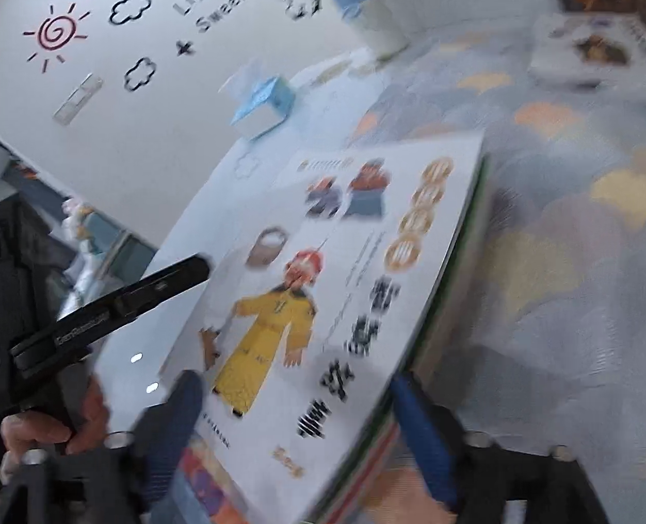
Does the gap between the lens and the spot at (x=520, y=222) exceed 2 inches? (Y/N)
Y
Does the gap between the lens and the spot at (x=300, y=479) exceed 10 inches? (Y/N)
N
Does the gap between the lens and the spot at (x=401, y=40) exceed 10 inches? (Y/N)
Y
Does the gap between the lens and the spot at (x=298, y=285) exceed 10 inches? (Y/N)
N
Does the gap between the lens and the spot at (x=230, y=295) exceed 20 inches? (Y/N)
N
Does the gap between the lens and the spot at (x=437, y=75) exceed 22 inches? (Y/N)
N
